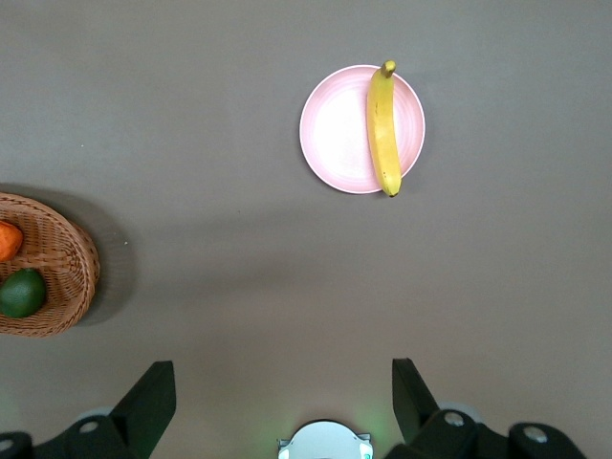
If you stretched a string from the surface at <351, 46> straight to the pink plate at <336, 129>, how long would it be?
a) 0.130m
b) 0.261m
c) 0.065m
a) 0.130m

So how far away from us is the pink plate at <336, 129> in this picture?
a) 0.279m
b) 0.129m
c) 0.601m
c) 0.601m

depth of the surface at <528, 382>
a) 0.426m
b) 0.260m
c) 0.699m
c) 0.699m

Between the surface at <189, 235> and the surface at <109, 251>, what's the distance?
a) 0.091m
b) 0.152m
b) 0.152m

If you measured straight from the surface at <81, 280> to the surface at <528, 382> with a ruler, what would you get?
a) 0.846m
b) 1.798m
a) 0.846m

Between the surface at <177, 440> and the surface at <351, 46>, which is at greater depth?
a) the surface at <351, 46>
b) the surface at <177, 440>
b) the surface at <177, 440>

